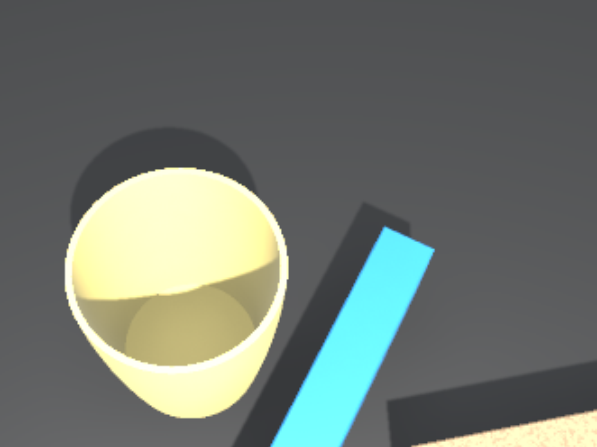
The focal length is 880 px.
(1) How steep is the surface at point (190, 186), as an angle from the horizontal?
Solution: 88 deg
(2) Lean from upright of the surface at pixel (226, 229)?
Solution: 5 deg
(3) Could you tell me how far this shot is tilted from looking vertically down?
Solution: 27 deg
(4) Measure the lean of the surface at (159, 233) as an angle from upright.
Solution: 5 deg
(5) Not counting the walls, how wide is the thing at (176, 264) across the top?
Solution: 0.078 m
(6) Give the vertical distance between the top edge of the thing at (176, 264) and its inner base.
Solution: 0.093 m
